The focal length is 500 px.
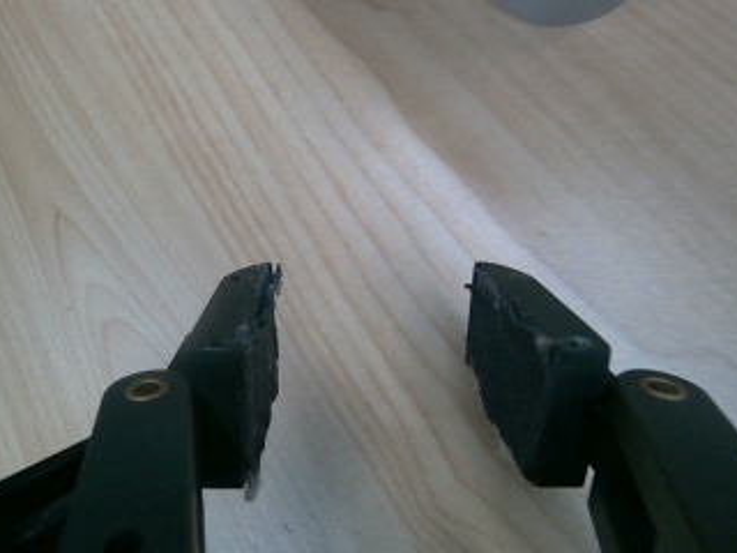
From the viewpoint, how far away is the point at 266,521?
130mm

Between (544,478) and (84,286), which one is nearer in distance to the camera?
(544,478)

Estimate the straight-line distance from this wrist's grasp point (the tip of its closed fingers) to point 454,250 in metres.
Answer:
0.04

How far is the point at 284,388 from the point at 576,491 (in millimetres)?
76

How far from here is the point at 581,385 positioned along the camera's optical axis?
0.07 m

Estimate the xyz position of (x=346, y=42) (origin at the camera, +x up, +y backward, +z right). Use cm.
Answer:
(7.4, -15.8, -0.7)

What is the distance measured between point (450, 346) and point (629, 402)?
0.07 metres

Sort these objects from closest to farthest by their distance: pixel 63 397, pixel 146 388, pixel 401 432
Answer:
pixel 146 388, pixel 401 432, pixel 63 397

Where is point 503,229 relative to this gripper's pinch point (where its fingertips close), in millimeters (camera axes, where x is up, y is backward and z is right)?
(19, -23, 35)

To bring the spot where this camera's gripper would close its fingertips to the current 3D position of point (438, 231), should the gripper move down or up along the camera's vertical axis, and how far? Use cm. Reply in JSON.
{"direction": "up", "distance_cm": 1.9}

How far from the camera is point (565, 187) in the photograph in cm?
13.5

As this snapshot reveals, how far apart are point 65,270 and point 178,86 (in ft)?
0.24

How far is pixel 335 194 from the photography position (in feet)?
0.48

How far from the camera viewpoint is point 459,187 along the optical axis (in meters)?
0.14

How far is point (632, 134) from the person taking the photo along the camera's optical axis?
0.14m

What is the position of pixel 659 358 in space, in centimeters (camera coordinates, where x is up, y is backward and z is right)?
(-1.9, -12.2, 6.8)

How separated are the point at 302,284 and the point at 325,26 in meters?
0.09

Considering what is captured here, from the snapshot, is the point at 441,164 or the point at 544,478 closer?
the point at 544,478

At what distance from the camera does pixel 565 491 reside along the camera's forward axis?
11.9cm

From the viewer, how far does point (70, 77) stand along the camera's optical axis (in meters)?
0.18

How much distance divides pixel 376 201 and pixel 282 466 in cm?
7.7

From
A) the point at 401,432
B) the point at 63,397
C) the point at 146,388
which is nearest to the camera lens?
the point at 146,388

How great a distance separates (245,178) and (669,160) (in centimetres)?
11.7

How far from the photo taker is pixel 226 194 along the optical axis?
6.06 inches

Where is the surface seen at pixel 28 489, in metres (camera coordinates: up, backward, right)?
(-0.027, -0.060, -0.043)

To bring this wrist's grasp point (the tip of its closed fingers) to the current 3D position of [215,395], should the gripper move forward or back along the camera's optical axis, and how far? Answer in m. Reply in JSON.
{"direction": "back", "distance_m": 0.043}

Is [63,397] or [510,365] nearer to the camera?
[510,365]
